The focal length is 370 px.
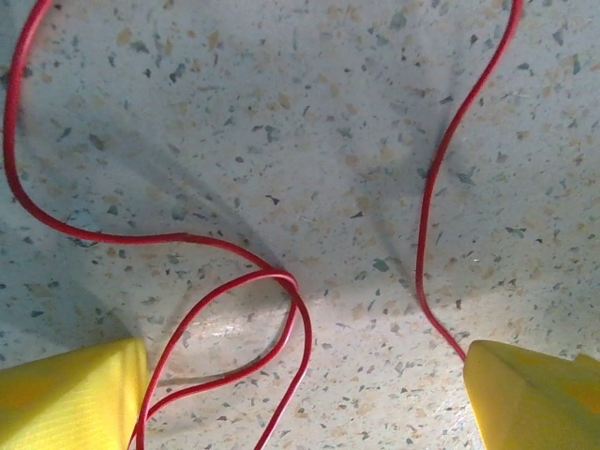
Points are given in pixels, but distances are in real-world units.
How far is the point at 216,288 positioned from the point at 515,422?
7.1 centimetres

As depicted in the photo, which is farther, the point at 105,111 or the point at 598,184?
the point at 598,184

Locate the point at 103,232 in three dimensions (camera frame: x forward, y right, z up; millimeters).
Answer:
(82, -44, -2)

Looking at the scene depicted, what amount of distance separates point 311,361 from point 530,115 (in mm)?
87

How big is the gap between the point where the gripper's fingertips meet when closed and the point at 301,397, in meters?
0.022

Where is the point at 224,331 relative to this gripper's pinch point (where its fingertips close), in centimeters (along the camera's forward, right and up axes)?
(0.3, -2.1, 0.6)

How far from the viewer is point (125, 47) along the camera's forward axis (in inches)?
2.80

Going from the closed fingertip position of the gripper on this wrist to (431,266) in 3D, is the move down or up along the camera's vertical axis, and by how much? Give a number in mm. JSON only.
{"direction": "up", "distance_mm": 23}

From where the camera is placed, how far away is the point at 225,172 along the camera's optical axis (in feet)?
0.271

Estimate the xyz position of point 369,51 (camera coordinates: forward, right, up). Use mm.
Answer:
(79, 15, 38)

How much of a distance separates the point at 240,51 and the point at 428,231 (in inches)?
2.51

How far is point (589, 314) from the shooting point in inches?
4.65

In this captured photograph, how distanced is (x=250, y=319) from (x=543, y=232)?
8.6 cm

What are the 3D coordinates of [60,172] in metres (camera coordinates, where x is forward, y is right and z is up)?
(0.076, -0.051, 0.011)

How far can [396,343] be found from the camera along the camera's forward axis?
10.7 centimetres

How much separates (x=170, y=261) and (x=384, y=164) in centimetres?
5.7

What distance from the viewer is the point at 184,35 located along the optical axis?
0.237 feet

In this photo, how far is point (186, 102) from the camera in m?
0.076

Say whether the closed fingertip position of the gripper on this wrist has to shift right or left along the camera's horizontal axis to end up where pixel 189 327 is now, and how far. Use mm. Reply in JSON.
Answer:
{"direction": "left", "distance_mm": 30}

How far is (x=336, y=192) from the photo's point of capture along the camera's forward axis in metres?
0.089

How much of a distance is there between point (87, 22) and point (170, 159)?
29 millimetres

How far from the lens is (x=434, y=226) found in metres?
0.097

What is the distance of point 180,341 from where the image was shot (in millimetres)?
94

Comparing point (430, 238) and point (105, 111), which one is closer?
point (105, 111)
